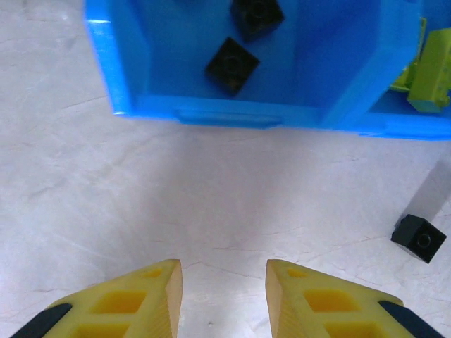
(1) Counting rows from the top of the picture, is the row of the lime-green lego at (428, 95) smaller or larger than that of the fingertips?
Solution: The row number is smaller for the lime-green lego at (428, 95).
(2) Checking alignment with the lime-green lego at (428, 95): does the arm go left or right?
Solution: My answer: right.
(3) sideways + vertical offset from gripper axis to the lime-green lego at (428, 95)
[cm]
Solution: Go 17.8 centimetres right and 2.7 centimetres up.
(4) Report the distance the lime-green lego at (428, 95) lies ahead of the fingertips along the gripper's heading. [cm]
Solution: 17.2 centimetres in the pointing direction.
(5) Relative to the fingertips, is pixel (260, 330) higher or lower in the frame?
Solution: Pixel (260, 330) is lower in the frame.
